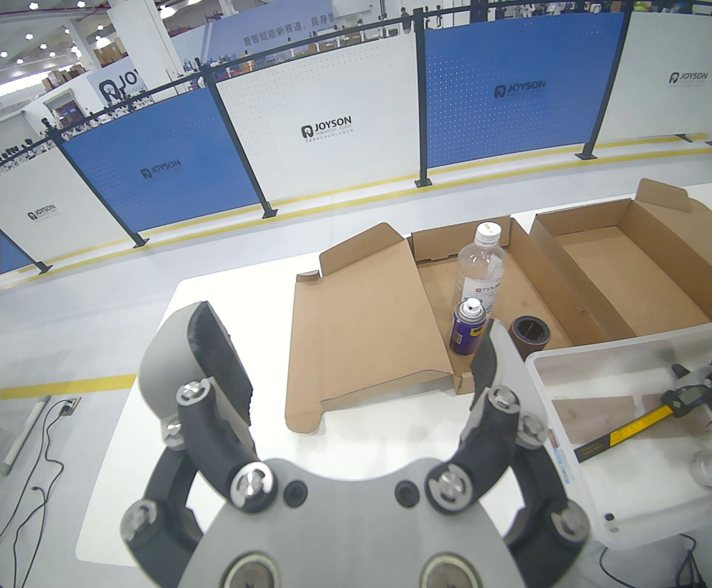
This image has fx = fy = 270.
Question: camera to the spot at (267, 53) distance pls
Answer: Close to 176 centimetres.

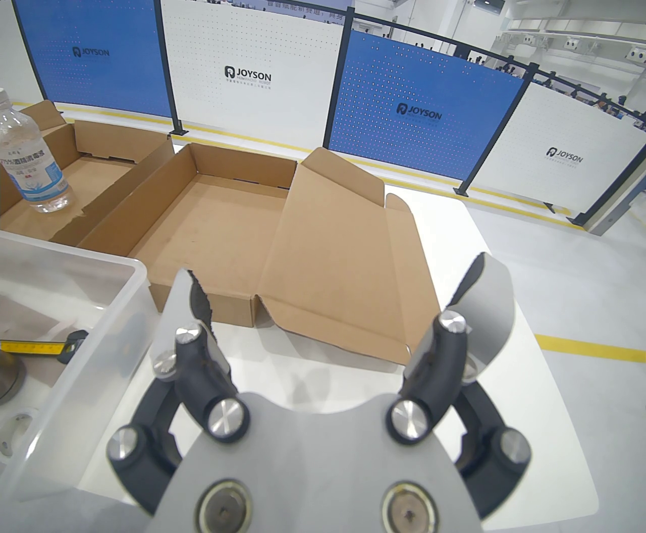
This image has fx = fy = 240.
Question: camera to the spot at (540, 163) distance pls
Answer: Close to 217 centimetres.

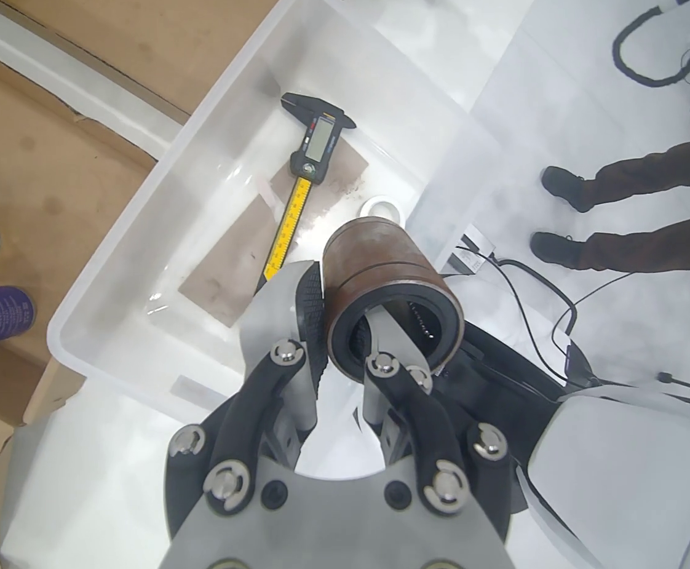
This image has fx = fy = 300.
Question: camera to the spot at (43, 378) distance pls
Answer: Close to 19 centimetres.

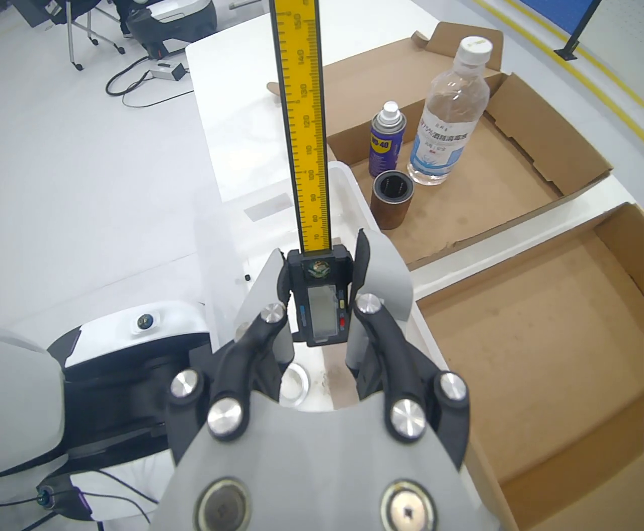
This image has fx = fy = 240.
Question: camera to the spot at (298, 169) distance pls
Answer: Close to 11 centimetres.

